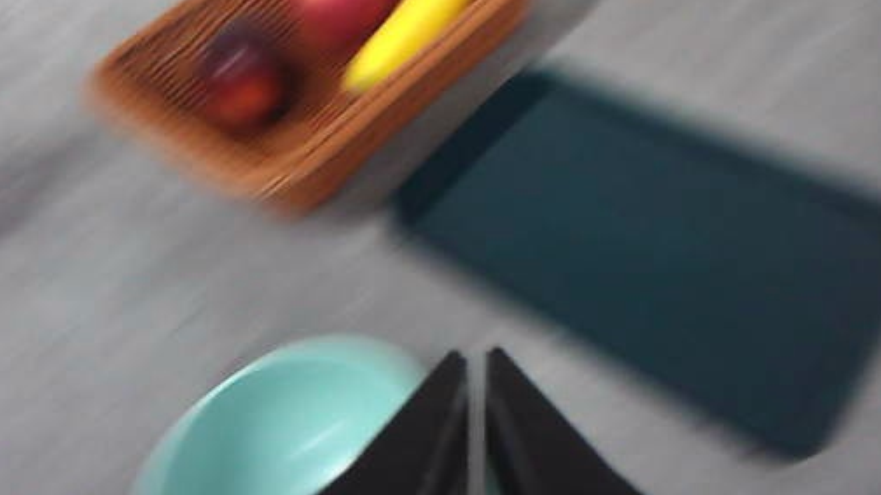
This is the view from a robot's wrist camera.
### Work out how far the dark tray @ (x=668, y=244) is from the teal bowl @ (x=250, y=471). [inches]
9 inches.

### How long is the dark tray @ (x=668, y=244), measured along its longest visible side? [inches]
10 inches.

